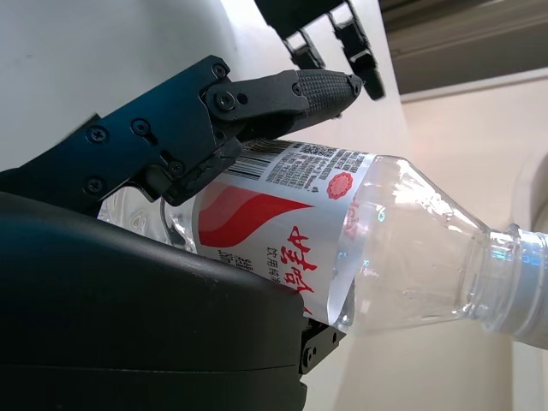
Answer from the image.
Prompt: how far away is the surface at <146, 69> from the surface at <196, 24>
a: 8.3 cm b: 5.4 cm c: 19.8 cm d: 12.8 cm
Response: a: 8.3 cm

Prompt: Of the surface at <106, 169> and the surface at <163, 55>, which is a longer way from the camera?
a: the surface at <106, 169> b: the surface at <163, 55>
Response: b: the surface at <163, 55>

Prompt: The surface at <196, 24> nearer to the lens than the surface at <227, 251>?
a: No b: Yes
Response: a: No

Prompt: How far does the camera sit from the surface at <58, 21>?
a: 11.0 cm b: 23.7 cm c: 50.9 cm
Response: b: 23.7 cm

